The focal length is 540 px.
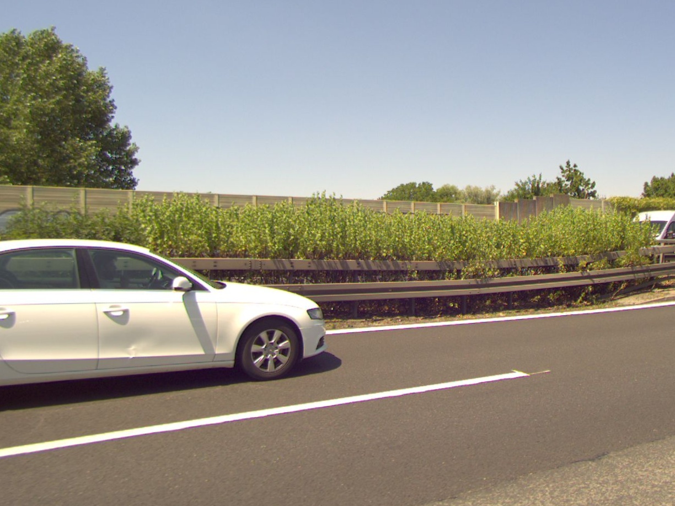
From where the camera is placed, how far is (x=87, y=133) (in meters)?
36.1

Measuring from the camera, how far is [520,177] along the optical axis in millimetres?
42613

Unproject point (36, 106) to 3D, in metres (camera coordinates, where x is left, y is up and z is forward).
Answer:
(16.84, 7.99, 32.25)

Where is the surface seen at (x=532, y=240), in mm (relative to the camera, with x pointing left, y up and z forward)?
(-4619, 287, 12420)

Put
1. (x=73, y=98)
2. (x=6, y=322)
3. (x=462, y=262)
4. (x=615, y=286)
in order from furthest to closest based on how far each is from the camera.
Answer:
(x=73, y=98), (x=615, y=286), (x=462, y=262), (x=6, y=322)

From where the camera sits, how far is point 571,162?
2004 inches

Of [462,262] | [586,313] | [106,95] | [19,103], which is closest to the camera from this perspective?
[586,313]

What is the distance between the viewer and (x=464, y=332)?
334 inches

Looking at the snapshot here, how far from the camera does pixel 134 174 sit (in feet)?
127

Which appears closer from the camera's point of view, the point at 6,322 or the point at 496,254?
the point at 6,322

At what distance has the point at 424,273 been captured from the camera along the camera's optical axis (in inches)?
479

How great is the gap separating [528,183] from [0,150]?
35667mm

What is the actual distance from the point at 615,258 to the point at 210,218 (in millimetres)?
10133

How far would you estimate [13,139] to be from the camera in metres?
31.2

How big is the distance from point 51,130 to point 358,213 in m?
30.2

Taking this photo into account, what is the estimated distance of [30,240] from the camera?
8.68 metres

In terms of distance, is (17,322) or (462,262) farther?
(462,262)

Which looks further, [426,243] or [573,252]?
[573,252]

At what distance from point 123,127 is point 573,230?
32.9 metres

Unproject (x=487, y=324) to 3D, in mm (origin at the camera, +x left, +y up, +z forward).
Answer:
(-2608, -1187, 9191)

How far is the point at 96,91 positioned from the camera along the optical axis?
34.4m

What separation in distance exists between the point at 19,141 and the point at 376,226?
93.2 ft

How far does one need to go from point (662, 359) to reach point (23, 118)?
32.5 metres
